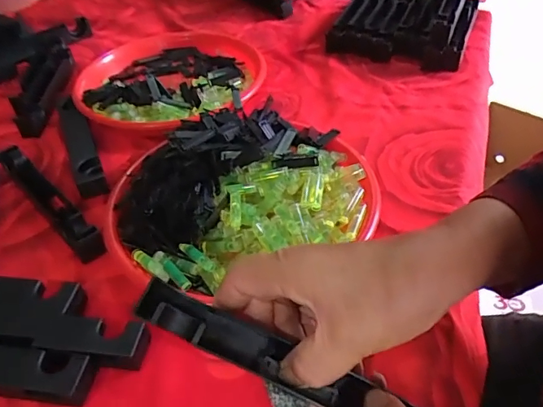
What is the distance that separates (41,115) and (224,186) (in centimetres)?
30.8

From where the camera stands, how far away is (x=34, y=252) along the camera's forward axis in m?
0.442

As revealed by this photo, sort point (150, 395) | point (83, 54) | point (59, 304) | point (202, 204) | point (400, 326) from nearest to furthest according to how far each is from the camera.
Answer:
point (400, 326)
point (150, 395)
point (59, 304)
point (202, 204)
point (83, 54)

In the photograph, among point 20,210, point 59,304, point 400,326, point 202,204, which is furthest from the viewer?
point 20,210

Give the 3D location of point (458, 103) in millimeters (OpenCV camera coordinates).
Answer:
(239, -127, 598)

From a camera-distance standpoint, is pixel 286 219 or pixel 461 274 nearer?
pixel 461 274

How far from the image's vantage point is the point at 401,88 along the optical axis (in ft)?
2.078

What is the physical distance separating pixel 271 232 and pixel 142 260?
0.112 m

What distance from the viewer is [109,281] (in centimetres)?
42.2

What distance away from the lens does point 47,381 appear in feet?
1.086

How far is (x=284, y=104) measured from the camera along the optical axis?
60.5cm

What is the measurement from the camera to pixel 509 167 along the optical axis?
130.5 cm

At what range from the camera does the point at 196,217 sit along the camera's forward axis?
0.408m

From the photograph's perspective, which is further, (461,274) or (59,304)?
(59,304)

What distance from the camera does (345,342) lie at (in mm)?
230

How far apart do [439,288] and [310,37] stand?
1.978 feet

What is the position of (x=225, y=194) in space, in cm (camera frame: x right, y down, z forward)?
(-4.2, -0.8, 42.7)

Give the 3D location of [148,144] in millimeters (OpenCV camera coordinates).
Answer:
(-147, -71, 560)

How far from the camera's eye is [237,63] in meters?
0.676

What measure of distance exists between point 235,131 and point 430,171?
8.38 inches

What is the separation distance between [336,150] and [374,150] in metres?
0.063

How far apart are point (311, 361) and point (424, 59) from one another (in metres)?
0.562

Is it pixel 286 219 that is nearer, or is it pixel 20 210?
pixel 286 219
